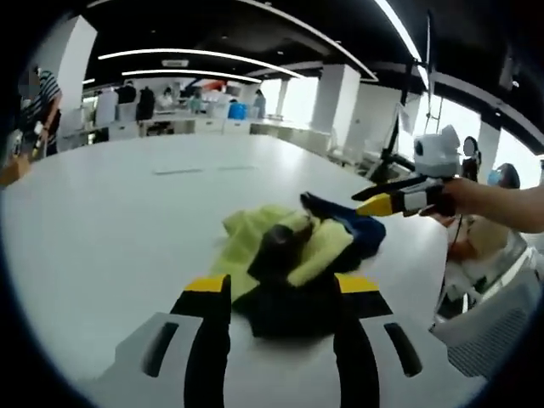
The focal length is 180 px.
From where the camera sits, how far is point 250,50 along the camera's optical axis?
11.246 ft

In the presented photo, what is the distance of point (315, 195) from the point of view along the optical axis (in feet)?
1.435

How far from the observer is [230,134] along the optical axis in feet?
3.206

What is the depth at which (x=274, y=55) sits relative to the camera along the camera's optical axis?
12.043ft

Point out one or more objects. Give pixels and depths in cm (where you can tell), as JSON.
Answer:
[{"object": "white table", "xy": [111, 220]}, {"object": "crumpled garment", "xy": [289, 251], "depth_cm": 20.3}, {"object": "mesh chair", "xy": [493, 331]}]

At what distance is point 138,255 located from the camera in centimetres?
17.1

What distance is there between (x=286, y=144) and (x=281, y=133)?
81.10 inches

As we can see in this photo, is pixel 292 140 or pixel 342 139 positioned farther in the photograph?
pixel 342 139

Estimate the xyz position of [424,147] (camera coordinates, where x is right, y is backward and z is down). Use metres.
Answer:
(0.217, -0.196, -0.081)

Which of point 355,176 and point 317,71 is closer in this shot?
point 355,176

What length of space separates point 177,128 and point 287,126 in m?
2.951

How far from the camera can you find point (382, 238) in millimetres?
264

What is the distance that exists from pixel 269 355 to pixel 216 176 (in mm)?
398

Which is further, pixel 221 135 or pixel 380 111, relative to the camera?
pixel 380 111

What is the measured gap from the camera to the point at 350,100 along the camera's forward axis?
140.19 inches

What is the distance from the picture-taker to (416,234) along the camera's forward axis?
0.348 m

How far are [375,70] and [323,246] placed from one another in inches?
188.45

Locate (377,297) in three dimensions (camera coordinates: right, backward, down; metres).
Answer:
(0.050, -0.073, 0.049)
